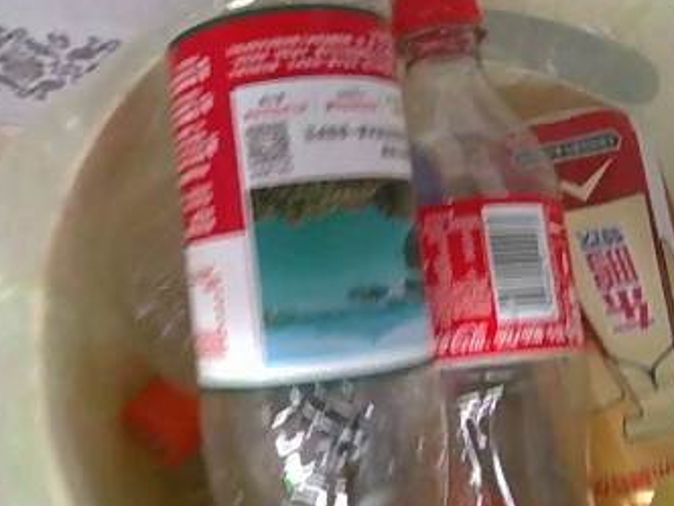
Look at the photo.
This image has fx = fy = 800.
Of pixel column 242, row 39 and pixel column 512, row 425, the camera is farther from pixel column 512, row 425.
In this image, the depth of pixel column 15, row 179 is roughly 207 mm.
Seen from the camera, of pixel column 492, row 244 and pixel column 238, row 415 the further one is pixel column 492, row 244.
